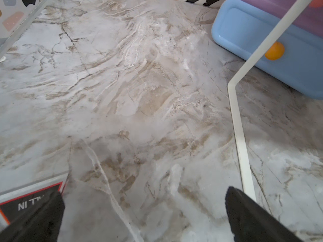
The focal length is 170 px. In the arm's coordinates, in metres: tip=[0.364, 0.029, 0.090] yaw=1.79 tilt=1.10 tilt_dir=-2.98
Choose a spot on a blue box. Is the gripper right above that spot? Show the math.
Blue box: at (293, 57)
Spot straight below the gripper: (133, 212)
Gap right in the image ≈ 0.214 m
Gap up in the image ≈ 0.173 m
Image right, in the arm's axes = (cos(yaw), sin(yaw)) = (cos(1.79), sin(1.79)) = (-0.217, 0.976)
Image up, in the arm's axes = (-sin(yaw), cos(yaw)) = (-0.976, -0.217)
Move = gap right × image right + gap up × image up = 0.214 × (-0.217, 0.976) + 0.173 × (-0.976, -0.217) = (-0.215, 0.171) m
Goal = tip + move = (0.364, 0.029) + (-0.215, 0.171) = (0.149, 0.200) m
Distance to move = √((-0.215)² + 0.171²) = 0.275 m
Lined up (within 0.02 m)? 0.275 ≥ 0.02, so no
